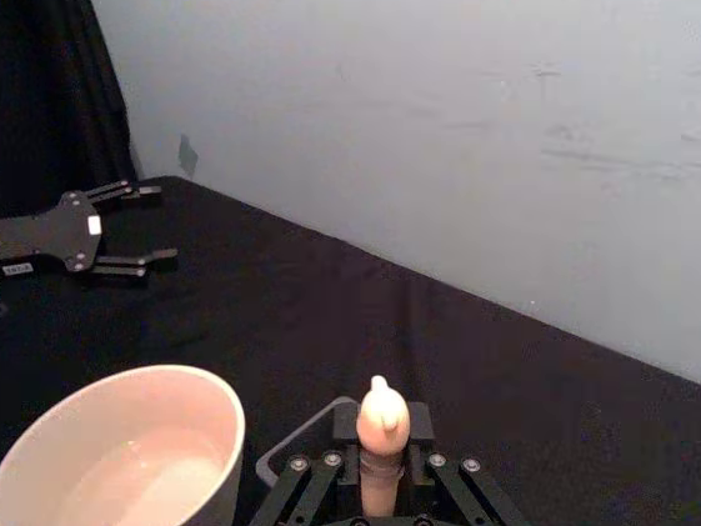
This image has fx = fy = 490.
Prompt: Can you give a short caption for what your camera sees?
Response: A robot gripper holds a pale, rounded object beside a whitish container, with another black gripper off to the left.

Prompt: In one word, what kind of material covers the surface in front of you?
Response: Cloth

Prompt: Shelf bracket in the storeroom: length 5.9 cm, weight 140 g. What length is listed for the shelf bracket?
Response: 5.9 cm

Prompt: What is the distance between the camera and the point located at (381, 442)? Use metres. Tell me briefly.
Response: 0.140 metres, roughly.

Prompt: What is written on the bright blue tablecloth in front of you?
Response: The cloth is black, with no visible writing.

